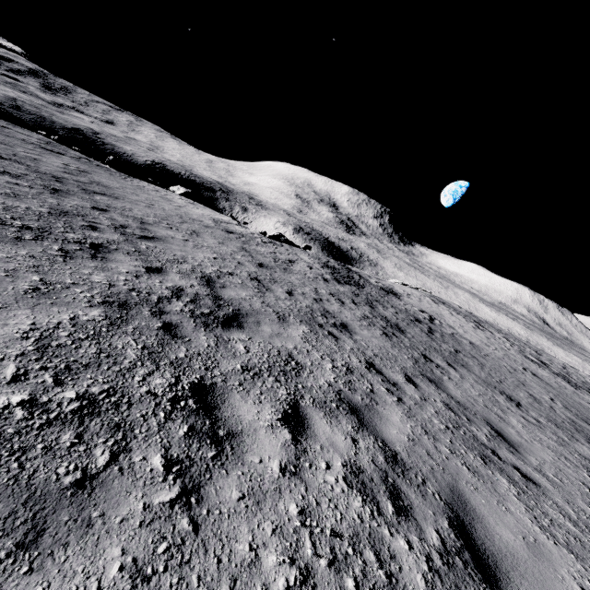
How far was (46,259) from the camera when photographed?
4.04m

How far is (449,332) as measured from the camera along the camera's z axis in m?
15.9

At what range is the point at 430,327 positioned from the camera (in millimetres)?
14562

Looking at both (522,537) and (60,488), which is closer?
(60,488)

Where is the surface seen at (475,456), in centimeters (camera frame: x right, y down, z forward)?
(273, 245, 446)

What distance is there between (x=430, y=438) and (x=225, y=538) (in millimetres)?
3537

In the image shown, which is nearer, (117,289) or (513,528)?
(513,528)

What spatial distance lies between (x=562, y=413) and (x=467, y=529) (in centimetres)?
1094

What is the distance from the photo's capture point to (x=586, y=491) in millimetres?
5156

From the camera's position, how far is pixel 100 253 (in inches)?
205

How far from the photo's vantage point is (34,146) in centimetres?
1248

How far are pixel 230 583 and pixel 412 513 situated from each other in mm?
1872

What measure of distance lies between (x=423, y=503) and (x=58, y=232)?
6.63 meters

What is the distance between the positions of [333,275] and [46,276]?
1373 cm

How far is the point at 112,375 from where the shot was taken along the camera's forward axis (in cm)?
264

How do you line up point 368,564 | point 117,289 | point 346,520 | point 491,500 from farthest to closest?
1. point 117,289
2. point 491,500
3. point 346,520
4. point 368,564

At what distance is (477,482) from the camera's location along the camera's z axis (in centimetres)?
378

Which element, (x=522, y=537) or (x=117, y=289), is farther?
(x=117, y=289)

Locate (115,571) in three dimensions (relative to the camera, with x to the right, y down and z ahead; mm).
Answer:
(-877, 1350, 1442)

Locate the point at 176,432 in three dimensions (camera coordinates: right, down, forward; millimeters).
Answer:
(-958, 1114, 2385)

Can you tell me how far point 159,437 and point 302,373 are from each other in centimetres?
246

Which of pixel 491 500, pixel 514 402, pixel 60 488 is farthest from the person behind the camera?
pixel 514 402

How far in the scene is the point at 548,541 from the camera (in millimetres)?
3270
